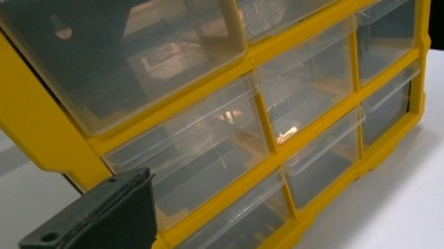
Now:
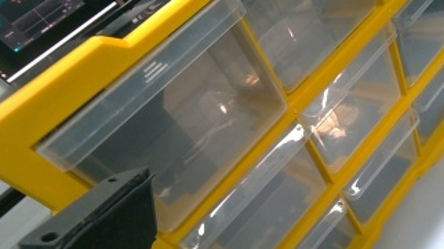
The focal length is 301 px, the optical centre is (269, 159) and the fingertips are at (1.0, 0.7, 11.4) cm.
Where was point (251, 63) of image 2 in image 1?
[220, 4]
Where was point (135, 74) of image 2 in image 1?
out of view
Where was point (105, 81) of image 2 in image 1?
out of view
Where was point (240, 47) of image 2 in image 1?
out of view
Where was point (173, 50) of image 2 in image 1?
out of view
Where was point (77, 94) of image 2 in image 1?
out of view
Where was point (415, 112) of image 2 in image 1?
[363, 110]
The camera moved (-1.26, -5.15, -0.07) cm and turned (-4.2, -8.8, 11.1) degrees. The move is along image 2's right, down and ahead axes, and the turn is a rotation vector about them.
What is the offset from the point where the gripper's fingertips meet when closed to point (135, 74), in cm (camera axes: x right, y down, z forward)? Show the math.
Same point in image 1: out of view, so can't triangulate
Estimated depth: about 13.5 cm
Right of the camera = (x - centre x) * depth / focal length = (135 - 269) * 13.5 / 301 = -6.0 cm
Down from the camera = (y - centre y) * depth / focal length = (74 - 159) * 13.5 / 301 = -3.8 cm
From the fingertips = (right, down, depth) - fingertips = (-6.0, -3.8, 13.5) - (1.0, 0.7, 11.4) = (-7.0, -4.5, 2.1) cm
Between the fingers? no
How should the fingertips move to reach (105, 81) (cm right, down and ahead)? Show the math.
Same point in image 1: out of view, so can't triangulate
Estimated depth: about 13.3 cm
Right of the camera = (x - centre x) * depth / focal length = (105 - 269) * 13.3 / 301 = -7.2 cm
Down from the camera = (y - centre y) * depth / focal length = (81 - 159) * 13.3 / 301 = -3.4 cm
From the fingertips = (right, down, depth) - fingertips = (-7.2, -3.4, 13.3) - (1.0, 0.7, 11.4) = (-8.2, -4.1, 1.9) cm
Between the fingers? no
